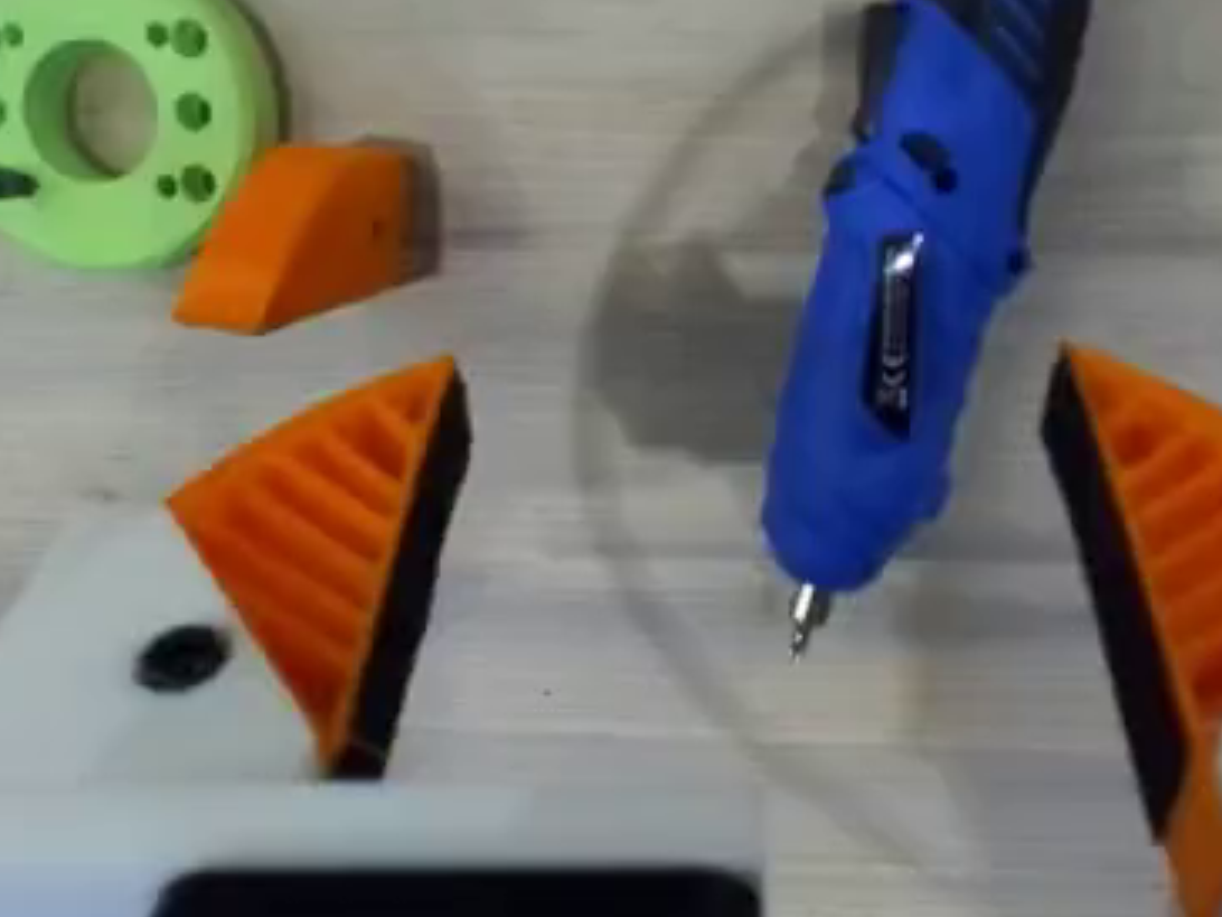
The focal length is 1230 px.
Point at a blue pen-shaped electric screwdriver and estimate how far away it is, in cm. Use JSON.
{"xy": [971, 41], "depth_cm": 29.6}
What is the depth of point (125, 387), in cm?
36.4
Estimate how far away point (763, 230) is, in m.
0.344
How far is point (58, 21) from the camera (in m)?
0.327
